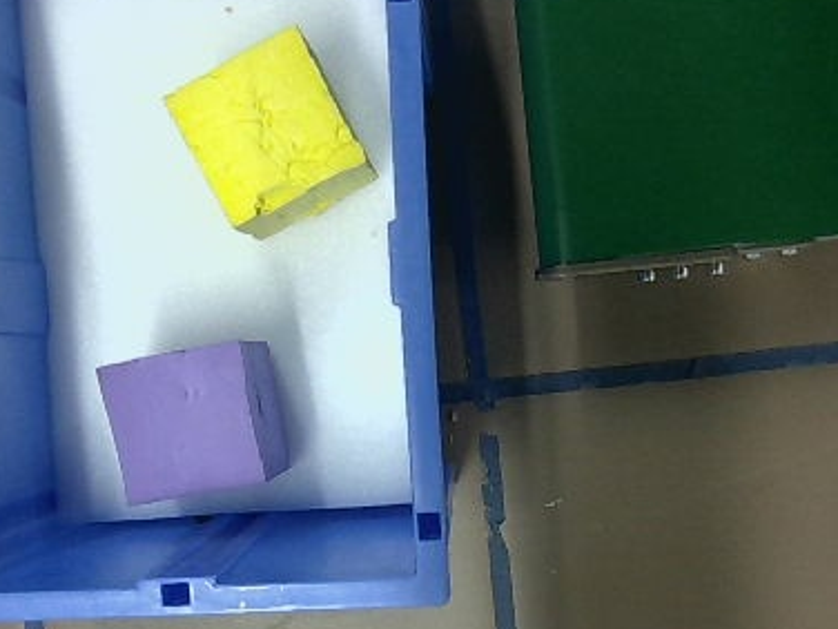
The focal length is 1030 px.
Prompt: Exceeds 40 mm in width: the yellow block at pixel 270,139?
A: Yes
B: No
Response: A

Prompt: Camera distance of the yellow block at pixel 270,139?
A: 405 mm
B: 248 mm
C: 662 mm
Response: A

